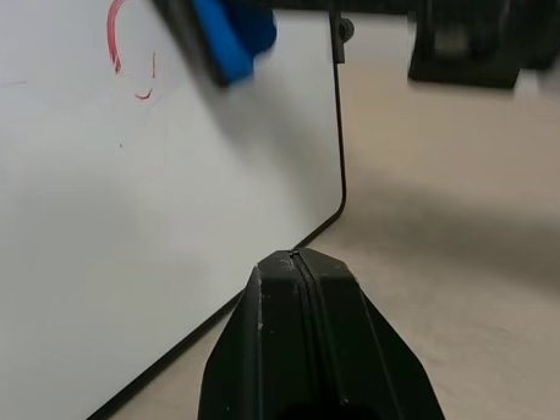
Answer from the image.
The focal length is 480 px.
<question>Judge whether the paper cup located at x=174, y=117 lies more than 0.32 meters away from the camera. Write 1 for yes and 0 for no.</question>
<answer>I can't answer that: there isn't a paper cup in the photo.</answer>
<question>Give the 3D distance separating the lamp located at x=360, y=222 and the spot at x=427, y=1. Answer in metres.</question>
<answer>I'd need a view that shows the lamp, and this one doesn't.</answer>
